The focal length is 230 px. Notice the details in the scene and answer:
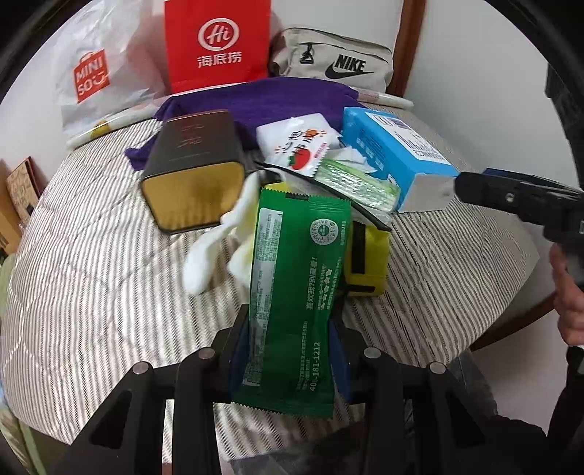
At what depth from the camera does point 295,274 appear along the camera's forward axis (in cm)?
10.6

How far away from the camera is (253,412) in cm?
11.2

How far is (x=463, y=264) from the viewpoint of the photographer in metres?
0.19

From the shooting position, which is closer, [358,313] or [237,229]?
[237,229]

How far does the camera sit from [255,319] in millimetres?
105

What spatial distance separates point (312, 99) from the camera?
14.73 inches

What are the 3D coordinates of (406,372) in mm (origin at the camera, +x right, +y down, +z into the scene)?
(45, 45, 68)

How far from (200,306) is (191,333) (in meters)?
0.02

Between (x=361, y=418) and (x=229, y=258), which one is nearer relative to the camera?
(x=361, y=418)

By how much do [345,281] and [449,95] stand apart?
0.73 meters

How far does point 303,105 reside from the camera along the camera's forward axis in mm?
363

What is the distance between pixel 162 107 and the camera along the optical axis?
0.30 meters

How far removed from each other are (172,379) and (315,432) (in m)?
0.10

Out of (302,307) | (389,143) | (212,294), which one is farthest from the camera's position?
(389,143)

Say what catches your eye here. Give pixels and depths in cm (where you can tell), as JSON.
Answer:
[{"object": "grey striped quilted mattress", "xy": [95, 278]}, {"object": "white cloth", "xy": [203, 262], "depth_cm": 13.5}]

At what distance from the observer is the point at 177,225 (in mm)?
173

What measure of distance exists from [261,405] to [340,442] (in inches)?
2.48

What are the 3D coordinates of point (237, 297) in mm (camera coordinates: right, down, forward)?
(-36, 31, 154)
